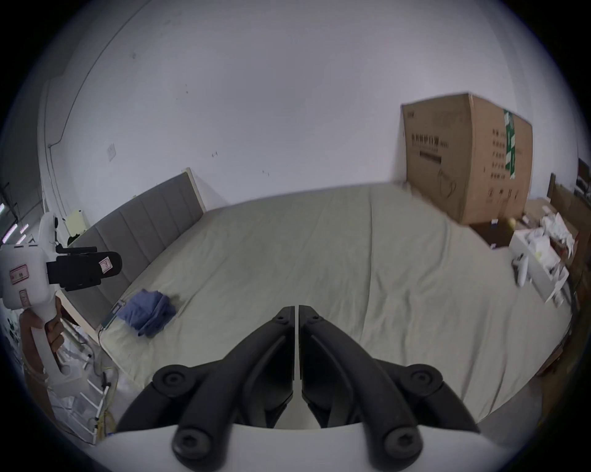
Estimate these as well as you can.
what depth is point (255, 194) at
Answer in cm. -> 117.4 centimeters
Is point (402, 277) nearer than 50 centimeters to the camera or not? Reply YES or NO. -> YES
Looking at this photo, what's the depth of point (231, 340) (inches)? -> 13.0 inches
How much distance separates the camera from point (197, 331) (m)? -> 0.359 meters
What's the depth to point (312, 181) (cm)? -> 107.6 centimeters
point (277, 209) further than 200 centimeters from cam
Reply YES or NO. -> NO
